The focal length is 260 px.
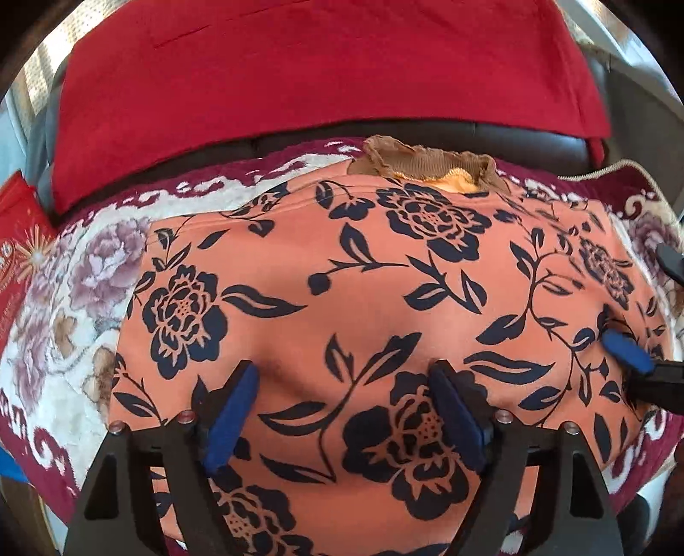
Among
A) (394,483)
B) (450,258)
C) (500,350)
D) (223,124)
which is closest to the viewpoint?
(394,483)

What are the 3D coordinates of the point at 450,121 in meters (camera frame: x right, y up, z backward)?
(0.152, 0.244, -0.296)

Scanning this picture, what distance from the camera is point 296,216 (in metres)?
0.165

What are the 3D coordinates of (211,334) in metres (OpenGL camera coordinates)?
(-0.074, -0.023, -0.134)

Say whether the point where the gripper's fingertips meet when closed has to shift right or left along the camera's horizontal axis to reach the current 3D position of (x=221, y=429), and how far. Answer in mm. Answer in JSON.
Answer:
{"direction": "left", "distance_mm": 40}

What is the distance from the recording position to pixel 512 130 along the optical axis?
292 mm

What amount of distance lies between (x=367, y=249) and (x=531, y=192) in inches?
10.61

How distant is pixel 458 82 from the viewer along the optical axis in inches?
10.24

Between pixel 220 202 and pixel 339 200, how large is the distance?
0.156m

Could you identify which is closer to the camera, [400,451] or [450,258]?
[400,451]

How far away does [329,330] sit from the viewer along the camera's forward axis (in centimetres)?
12.4

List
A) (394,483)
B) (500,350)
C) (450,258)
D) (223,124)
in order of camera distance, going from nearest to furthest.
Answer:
(394,483), (500,350), (450,258), (223,124)

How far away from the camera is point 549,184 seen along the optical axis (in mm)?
282

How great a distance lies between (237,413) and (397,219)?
0.136m

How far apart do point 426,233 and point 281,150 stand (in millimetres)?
271

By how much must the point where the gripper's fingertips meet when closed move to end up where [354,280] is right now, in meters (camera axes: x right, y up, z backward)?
(0.005, 0.041, -0.005)

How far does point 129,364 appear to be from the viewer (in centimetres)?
12.8

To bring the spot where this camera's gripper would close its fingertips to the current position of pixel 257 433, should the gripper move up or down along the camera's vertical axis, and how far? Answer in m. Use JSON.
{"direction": "down", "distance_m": 0.031}

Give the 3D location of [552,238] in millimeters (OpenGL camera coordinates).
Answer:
(170, 45, -162)

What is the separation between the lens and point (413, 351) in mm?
117

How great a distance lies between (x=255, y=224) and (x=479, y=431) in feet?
0.553

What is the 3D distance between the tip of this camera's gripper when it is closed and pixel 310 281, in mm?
45

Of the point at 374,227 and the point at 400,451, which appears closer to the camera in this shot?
the point at 400,451

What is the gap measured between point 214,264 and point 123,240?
17.8cm

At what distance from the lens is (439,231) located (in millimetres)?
155

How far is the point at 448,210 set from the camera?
0.550 ft
